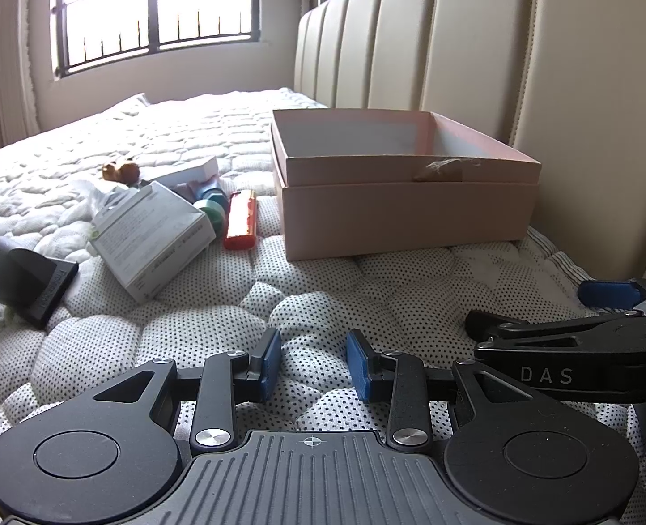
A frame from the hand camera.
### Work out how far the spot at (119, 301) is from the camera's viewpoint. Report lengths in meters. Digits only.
0.186

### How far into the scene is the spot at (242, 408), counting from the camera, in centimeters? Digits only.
12.6

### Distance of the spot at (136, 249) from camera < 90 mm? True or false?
false

